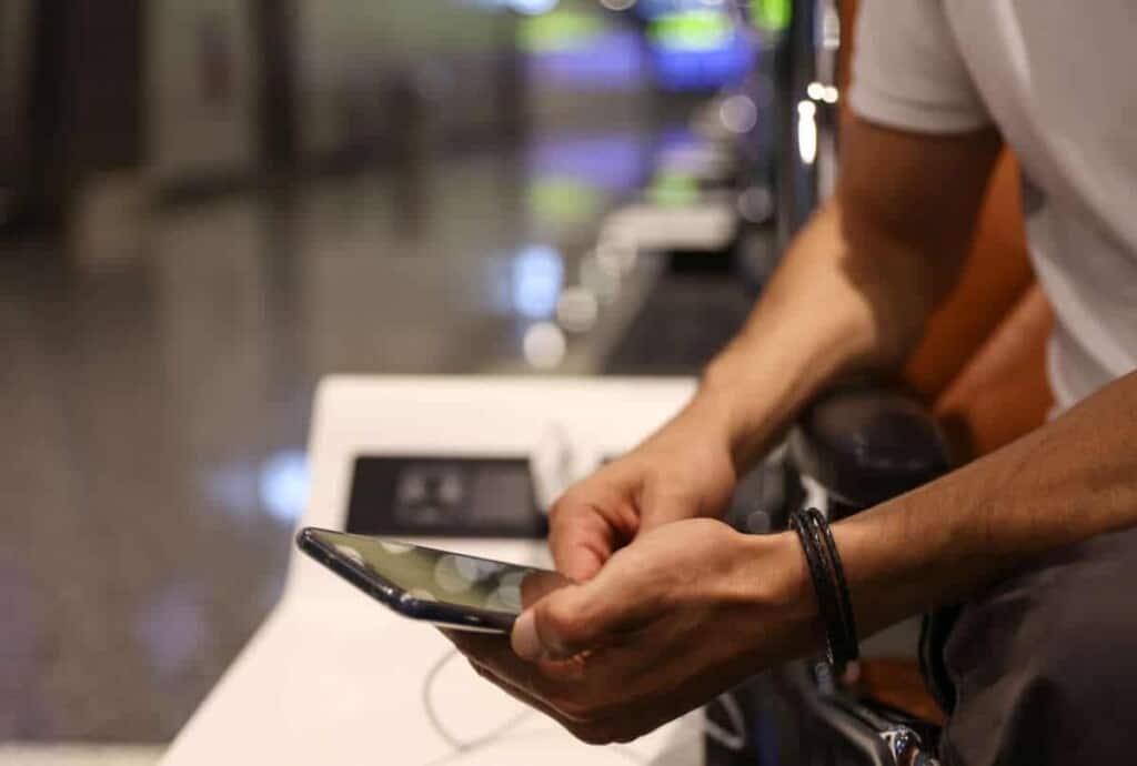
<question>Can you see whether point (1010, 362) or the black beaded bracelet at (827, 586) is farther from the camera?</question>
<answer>Point (1010, 362) is the more distant one.</answer>
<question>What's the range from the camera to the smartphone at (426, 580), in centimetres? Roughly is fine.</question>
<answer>Looks like 81 cm.</answer>
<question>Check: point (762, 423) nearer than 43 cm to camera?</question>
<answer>no</answer>
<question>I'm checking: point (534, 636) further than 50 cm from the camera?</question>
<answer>yes</answer>
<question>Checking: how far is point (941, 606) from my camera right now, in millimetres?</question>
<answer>I'd say 804 mm.</answer>
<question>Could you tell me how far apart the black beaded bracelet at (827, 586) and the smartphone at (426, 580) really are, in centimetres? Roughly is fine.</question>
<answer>Looks like 16 cm.</answer>
